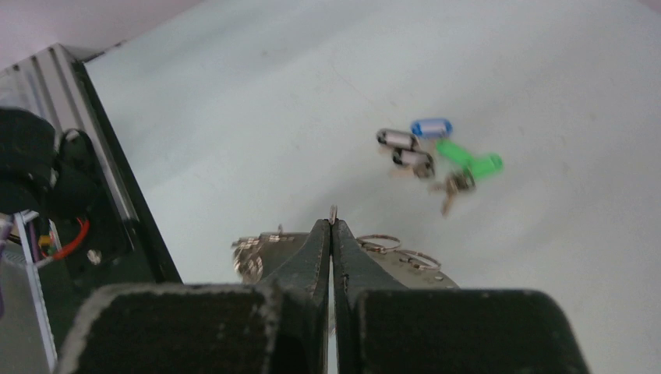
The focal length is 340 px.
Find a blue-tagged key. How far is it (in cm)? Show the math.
Location: (433, 128)
Opposite edges: (411, 129), (452, 127)
Size in the image = √((452 - 411)² + (129 - 127)²) = 41 px
Actual size ≈ 5.0 cm
Depth = focal length · actual size / size in the image = 340 · 5.0 / 41 = 41.5 cm
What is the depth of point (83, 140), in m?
0.452
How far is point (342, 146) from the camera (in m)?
0.420
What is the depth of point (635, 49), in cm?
43.2
